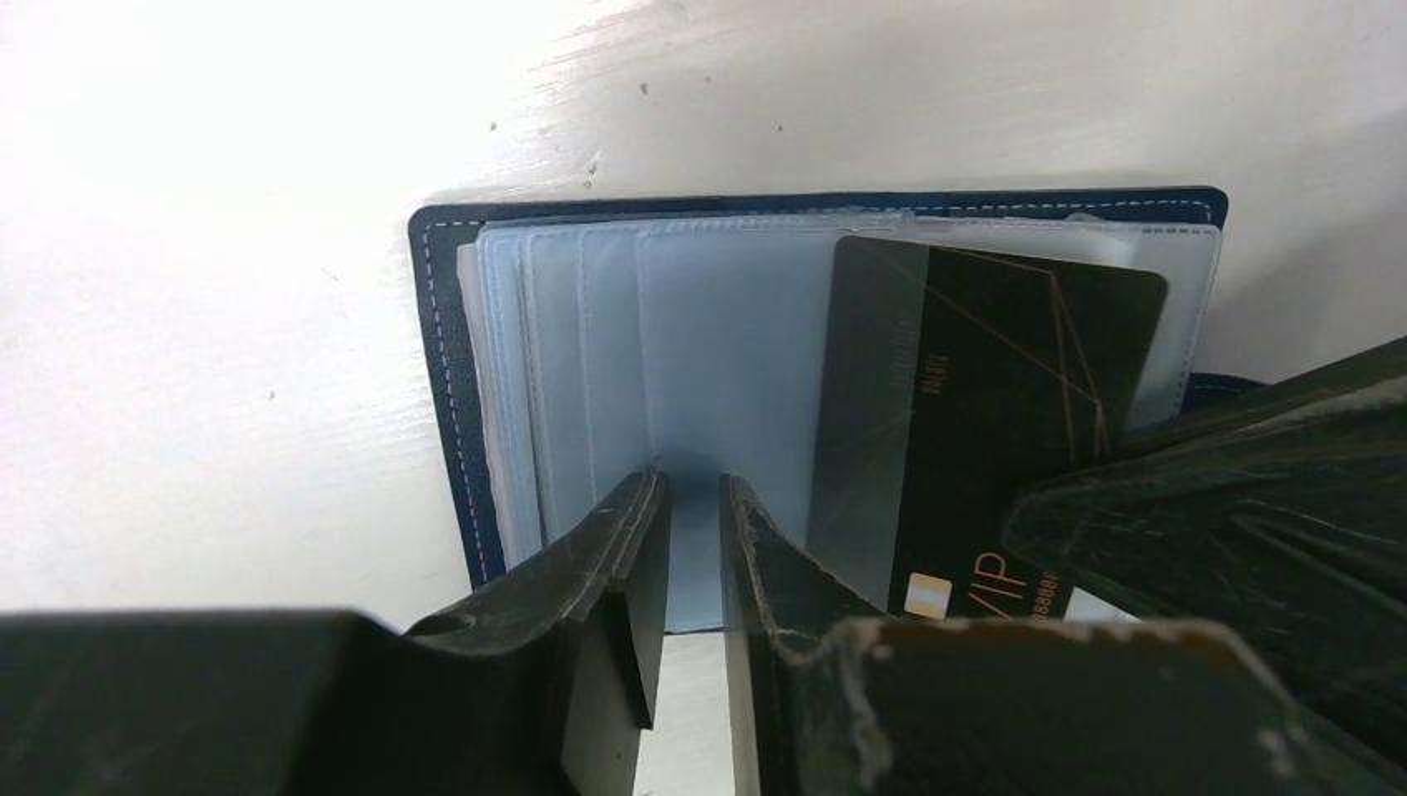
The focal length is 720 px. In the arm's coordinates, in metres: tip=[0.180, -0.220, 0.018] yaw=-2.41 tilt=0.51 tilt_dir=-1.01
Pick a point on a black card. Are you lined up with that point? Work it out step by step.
Black card: pixel (979, 398)
Spot straight below the gripper: (688, 471)
Gap right in the image ≈ 0.058 m
Gap up in the image ≈ 0.019 m
Image right, in the arm's axes = (cos(yaw), sin(yaw)) = (cos(-2.41), sin(-2.41)) = (-0.744, -0.668)
Image up, in the arm's axes = (-sin(yaw), cos(yaw)) = (0.668, -0.744)
Move = gap right × image right + gap up × image up = 0.058 × (-0.744, -0.668) + 0.019 × (0.668, -0.744) = (-0.030, -0.053) m
New position = tip + move = (0.180, -0.220) + (-0.030, -0.053) = (0.150, -0.273) m
Length of the move = √((-0.030)² + (-0.053)²) = 0.061 m
Lined up (within 0.02 m)? 0.061 ≥ 0.02, so no
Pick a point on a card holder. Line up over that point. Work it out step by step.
Card holder: pixel (433, 332)
Spot straight below the gripper: (688, 471)
Gap right in the image ≈ -0.050 m
Gap up in the image ≈ 0.031 m
Image right, in the arm's axes = (cos(yaw), sin(yaw)) = (cos(-2.41), sin(-2.41)) = (-0.744, -0.668)
Image up, in the arm's axes = (-sin(yaw), cos(yaw)) = (0.668, -0.744)
Move = gap right × image right + gap up × image up = -0.050 × (-0.744, -0.668) + 0.031 × (0.668, -0.744) = (0.058, 0.010) m
New position = tip + move = (0.180, -0.220) + (0.058, 0.010) = (0.238, -0.210) m
Length of the move = √(0.058² + 0.010²) = 0.059 m
Lined up before the move (within 0.02 m)? 0.059 ≥ 0.02, so no
